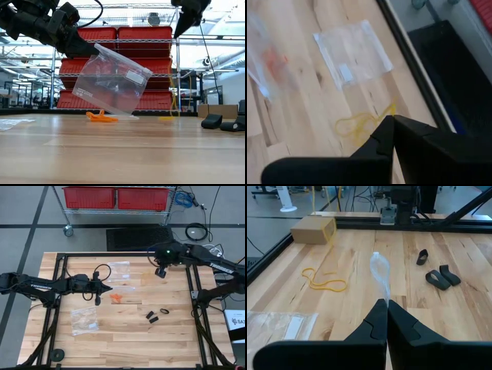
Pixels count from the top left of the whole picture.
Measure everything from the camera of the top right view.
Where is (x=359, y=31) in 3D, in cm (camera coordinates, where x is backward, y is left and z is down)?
(-44.5, 2.8, -16.2)

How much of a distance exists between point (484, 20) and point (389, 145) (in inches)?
49.48

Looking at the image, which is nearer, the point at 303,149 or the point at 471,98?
the point at 303,149

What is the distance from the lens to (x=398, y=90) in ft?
1.347

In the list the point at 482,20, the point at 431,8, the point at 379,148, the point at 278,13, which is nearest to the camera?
the point at 379,148

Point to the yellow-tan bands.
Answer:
(364,121)

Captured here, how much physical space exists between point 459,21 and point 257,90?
173.6 centimetres

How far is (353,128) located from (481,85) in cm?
57.4

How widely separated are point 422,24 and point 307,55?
130.4 centimetres

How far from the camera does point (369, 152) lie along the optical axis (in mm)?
61

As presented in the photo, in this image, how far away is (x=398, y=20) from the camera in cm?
46.2

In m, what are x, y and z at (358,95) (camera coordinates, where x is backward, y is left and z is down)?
(-0.390, 0.025, 0.007)

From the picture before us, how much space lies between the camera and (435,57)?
25.53 inches

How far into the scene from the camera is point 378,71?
16.44 inches

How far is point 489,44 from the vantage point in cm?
98.8

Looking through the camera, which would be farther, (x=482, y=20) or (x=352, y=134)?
(x=482, y=20)

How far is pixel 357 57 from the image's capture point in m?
0.419

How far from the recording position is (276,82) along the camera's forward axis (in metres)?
0.366
